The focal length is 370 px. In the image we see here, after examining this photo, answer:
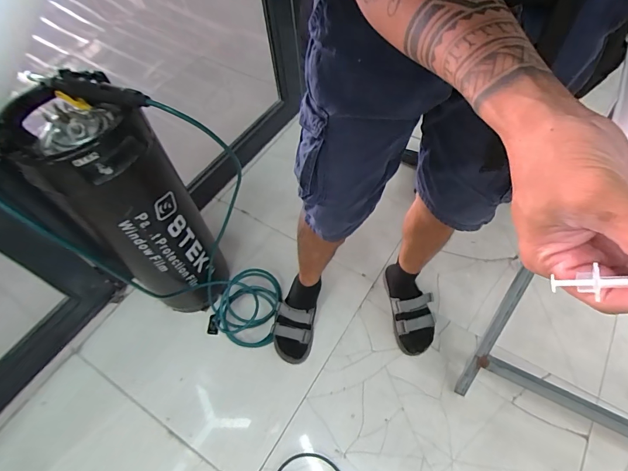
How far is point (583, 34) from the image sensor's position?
0.372m

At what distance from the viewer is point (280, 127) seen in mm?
1377

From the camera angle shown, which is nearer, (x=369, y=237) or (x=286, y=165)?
(x=369, y=237)

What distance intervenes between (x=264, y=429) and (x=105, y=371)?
1.461 feet

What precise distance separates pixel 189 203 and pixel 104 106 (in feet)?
0.799

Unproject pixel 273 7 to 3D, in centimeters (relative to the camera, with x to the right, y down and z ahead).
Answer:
(-11.8, -68.4, 112.4)

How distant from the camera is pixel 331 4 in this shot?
0.388 metres

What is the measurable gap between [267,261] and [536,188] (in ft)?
3.016

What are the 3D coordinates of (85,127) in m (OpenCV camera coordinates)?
(-0.367, -0.175, 0.615)

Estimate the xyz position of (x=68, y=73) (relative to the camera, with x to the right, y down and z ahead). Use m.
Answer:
(-0.404, -0.267, 0.630)

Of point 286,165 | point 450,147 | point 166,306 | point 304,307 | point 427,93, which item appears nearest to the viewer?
point 427,93

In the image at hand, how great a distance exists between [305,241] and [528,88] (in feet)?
1.849

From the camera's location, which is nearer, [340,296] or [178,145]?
[340,296]

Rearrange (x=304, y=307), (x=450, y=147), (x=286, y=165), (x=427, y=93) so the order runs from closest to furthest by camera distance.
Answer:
(x=427, y=93) → (x=450, y=147) → (x=304, y=307) → (x=286, y=165)

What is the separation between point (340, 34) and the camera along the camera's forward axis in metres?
0.408

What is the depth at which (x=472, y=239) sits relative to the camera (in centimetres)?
111.1

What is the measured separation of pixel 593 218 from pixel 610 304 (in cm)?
4.3

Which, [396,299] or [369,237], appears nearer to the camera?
[396,299]

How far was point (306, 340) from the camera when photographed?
957mm

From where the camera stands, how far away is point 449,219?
0.622 m

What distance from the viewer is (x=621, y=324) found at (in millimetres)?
946

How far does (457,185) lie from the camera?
22.28 inches

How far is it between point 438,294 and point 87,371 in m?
0.954
